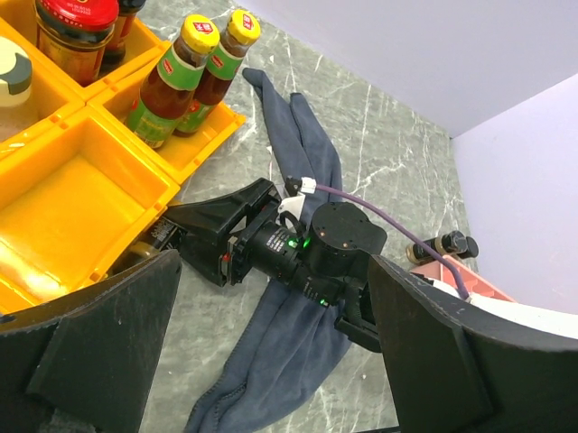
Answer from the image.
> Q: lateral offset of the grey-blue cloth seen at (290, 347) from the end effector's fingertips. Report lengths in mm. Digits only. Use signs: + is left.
-8
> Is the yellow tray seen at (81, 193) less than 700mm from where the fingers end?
yes
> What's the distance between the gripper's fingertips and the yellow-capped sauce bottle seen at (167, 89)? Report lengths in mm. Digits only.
274
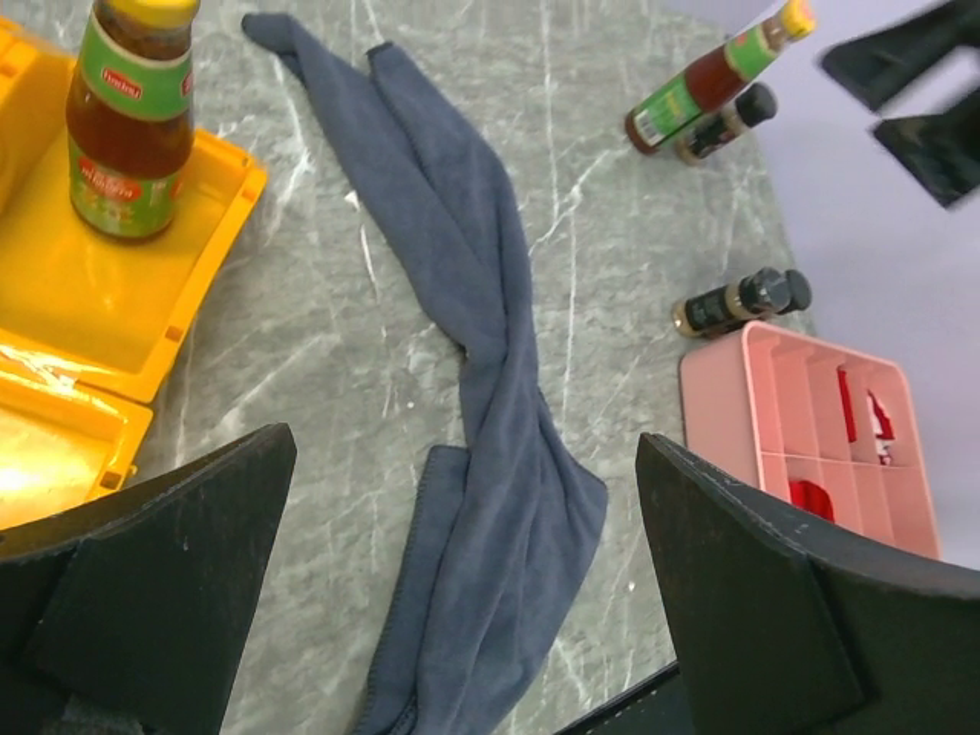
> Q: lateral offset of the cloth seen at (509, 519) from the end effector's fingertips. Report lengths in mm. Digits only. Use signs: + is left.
-20
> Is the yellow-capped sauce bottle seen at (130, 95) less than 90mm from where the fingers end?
no
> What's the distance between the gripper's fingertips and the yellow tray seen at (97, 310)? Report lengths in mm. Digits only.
288
